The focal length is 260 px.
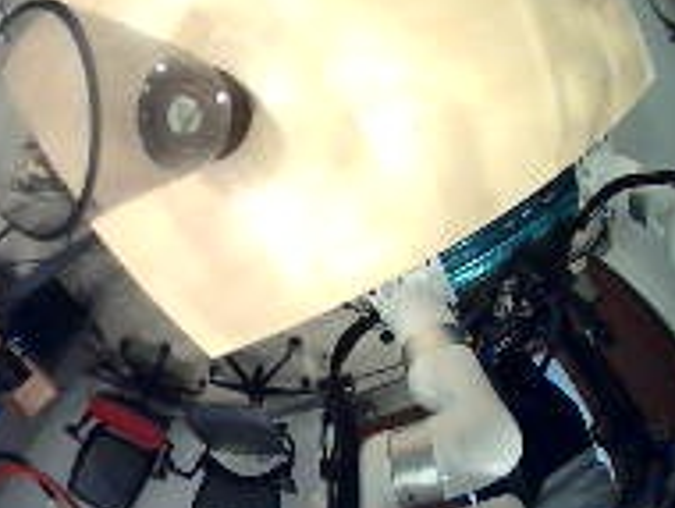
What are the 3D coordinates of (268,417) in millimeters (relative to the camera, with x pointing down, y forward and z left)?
(693, 993, 258)

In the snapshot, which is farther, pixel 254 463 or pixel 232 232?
pixel 254 463

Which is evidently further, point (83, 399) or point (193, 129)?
point (83, 399)

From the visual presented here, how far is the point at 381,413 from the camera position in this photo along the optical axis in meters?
1.66

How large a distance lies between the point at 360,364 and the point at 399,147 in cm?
150.8

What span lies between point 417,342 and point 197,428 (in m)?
1.26

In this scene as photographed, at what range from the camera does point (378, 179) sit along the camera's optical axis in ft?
1.11

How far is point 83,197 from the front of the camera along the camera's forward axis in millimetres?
72

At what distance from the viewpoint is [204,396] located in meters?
1.68

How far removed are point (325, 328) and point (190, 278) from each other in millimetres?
1115

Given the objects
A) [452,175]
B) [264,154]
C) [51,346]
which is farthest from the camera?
[51,346]

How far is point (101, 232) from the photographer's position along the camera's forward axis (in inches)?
13.10

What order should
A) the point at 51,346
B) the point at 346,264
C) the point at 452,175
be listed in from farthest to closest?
the point at 51,346 → the point at 346,264 → the point at 452,175

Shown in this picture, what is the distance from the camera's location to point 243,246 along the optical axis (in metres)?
0.37

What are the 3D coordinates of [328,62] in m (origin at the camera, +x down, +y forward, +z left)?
(-0.222, 0.266, 0.000)

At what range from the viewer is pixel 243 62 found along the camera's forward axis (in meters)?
0.25

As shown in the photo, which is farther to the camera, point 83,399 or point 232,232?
point 83,399

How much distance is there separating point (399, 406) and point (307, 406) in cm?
61.9

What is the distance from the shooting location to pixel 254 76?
26.4cm

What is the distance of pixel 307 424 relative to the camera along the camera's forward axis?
161.1cm

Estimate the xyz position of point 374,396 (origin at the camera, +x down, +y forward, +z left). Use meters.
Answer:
(0.968, 1.736, -0.285)

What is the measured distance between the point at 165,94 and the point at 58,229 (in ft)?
0.29

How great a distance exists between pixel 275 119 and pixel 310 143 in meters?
0.05
